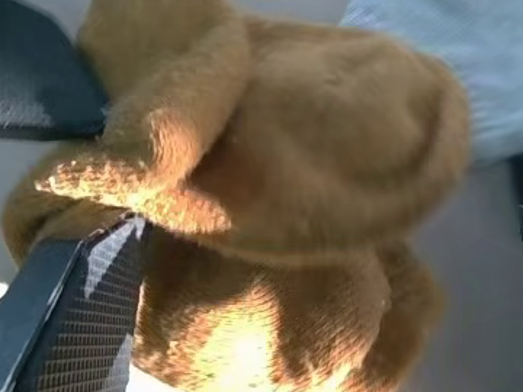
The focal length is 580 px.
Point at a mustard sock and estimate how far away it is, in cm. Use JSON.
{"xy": [259, 195], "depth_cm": 9.1}
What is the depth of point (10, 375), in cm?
5.8
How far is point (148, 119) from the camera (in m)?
0.089
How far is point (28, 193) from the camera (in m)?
0.101
